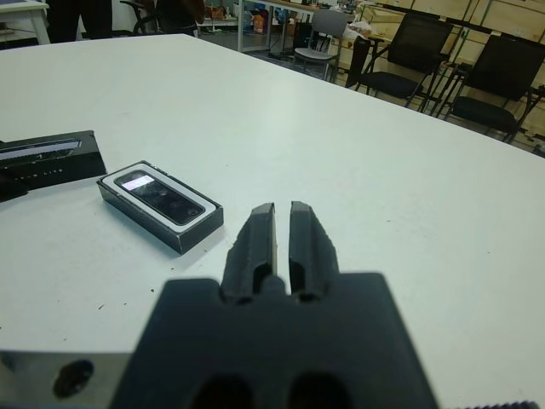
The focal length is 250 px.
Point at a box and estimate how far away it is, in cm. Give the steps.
Position in the image: (139, 185)
Endpoints: (143, 226), (176, 179)
Size in pixels = sqrt((176 - 143)**2 + (226 - 179)**2) = 57 px
True size ~ 5.3 cm
Depth = focal length * true size / size in pixels = 250 * 5.3 / 57 = 23.2 cm
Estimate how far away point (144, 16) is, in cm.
206.6
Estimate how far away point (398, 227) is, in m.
0.268
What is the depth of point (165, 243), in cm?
20.9
